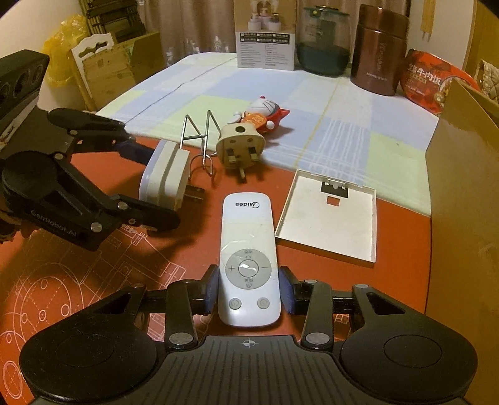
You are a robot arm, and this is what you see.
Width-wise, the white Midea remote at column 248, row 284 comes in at 37 mm.
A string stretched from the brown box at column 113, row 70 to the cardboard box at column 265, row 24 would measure 904 mm.
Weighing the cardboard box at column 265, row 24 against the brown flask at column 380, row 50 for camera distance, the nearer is the brown flask.
